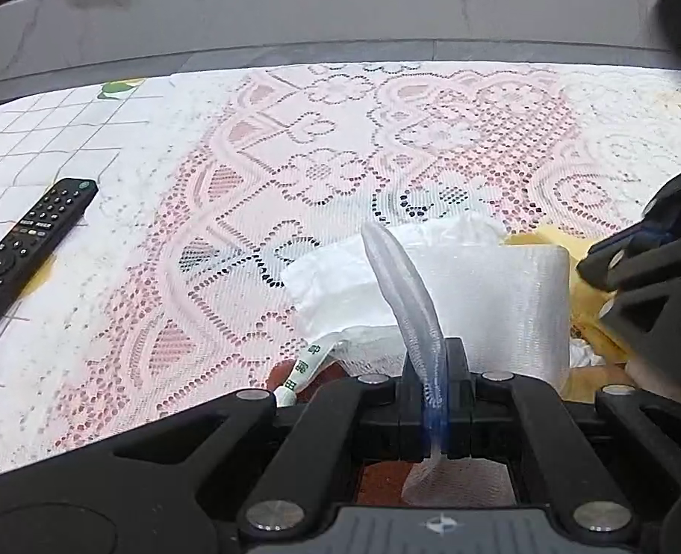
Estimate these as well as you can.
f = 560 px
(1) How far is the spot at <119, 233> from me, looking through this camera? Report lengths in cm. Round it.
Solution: 34 centimeters
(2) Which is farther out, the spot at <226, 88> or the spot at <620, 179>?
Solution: the spot at <226, 88>
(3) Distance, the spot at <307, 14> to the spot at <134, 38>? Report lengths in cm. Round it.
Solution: 60 centimeters
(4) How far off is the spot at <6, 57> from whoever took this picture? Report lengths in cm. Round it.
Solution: 172 centimeters
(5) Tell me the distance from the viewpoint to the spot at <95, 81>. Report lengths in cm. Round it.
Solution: 161 centimeters
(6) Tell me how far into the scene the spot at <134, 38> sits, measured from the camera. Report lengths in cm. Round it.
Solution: 162 centimeters
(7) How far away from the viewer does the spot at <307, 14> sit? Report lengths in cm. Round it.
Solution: 150 centimeters
